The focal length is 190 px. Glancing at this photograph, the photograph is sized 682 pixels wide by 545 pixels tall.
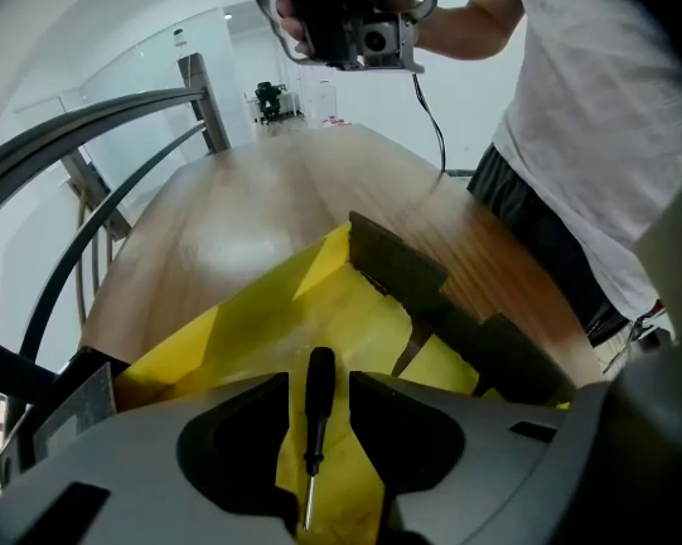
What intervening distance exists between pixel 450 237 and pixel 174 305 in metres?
0.29

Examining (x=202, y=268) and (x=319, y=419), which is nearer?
(x=319, y=419)

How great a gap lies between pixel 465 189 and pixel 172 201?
0.50 metres

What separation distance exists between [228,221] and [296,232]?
0.312 ft

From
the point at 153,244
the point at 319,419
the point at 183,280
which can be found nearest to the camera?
the point at 319,419

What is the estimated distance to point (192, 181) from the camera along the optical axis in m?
0.30

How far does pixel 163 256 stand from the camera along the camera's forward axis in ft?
0.56

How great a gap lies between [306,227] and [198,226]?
148mm

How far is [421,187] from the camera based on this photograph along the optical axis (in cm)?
26.6

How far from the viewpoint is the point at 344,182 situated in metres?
0.27

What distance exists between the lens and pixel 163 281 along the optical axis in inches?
5.89

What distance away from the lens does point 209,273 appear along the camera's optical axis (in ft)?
0.52

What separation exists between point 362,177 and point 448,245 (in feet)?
0.54

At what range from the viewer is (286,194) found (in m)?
0.24

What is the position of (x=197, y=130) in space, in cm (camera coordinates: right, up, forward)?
(-76.2, 80.6, 74.5)

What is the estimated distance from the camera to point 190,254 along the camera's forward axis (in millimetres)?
175

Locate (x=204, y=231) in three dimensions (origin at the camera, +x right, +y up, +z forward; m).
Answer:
(-0.166, 0.053, 0.198)

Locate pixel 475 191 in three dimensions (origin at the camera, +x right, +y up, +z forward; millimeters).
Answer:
(210, 127, 258)

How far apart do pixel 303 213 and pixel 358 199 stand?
0.07m

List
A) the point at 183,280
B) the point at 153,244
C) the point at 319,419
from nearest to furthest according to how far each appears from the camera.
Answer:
the point at 319,419, the point at 183,280, the point at 153,244

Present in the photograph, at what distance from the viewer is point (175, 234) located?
0.20 meters

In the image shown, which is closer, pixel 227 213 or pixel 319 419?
pixel 319 419
